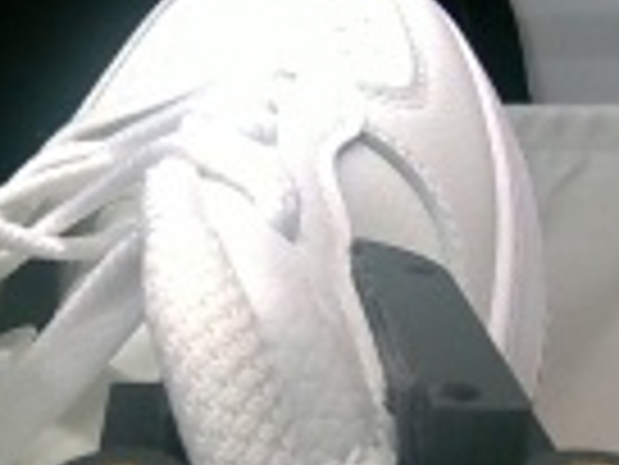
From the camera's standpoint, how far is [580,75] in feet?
6.087

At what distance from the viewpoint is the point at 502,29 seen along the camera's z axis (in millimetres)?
1787

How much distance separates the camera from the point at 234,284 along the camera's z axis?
0.288ft

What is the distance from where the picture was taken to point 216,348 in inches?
3.28

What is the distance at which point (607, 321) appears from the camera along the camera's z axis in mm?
309

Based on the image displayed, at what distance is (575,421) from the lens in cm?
28.0

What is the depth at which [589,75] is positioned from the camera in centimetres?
184.4

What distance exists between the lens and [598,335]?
12.02 inches

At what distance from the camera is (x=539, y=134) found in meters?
0.413
